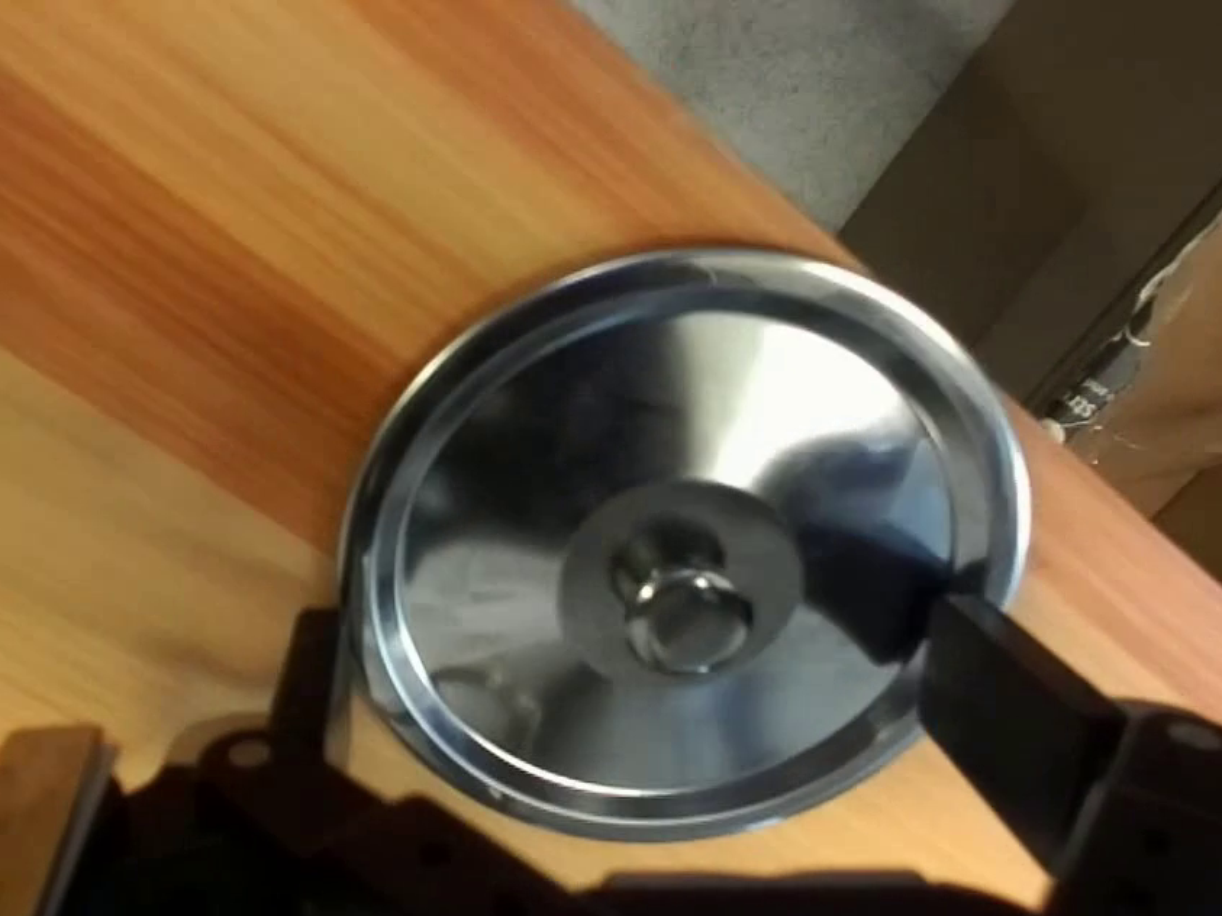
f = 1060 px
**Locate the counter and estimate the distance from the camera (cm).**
(113,332), 14 cm

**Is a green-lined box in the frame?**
No

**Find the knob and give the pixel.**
(687,621)

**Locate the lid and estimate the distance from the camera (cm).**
(679,451), 15 cm

